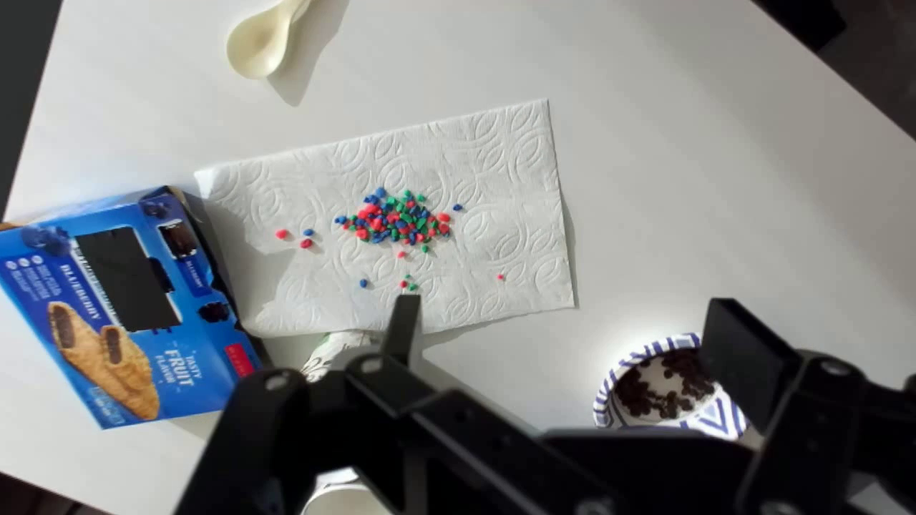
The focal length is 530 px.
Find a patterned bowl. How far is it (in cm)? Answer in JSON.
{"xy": [717, 415], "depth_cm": 49.6}
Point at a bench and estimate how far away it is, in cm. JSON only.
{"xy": [680, 179], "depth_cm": 41.1}
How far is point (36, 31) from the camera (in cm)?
37.1
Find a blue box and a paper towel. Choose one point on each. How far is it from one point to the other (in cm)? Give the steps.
Blue box: pixel (190, 336), depth ≈ 43.6 cm
Paper towel: pixel (501, 157), depth ≈ 40.6 cm
Gap in the image plane ≈ 29.3 cm
Depth gap = 43.6 - 40.6 = 3.0 cm
Straight-line distance = √(gap in the image plane² + depth gap²) = √(29.3² + 3.0²) = 29.5 cm
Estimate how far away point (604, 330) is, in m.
0.477
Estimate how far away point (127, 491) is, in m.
0.584
